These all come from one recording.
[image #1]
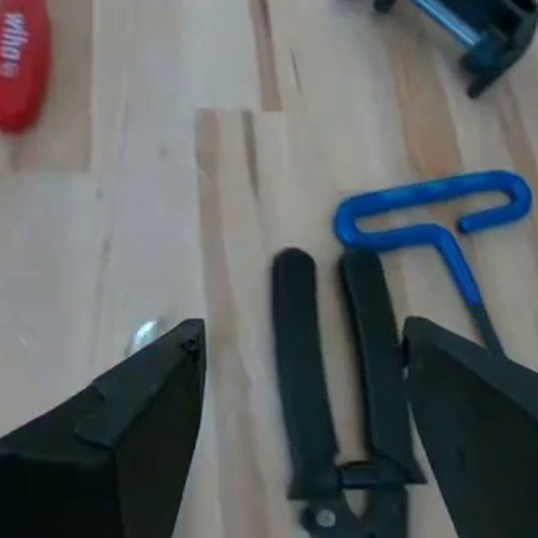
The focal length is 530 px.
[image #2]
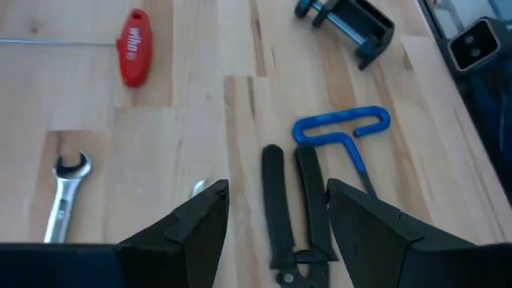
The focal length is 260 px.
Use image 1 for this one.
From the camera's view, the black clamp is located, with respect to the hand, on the right.
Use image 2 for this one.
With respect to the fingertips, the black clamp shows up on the right side of the frame.
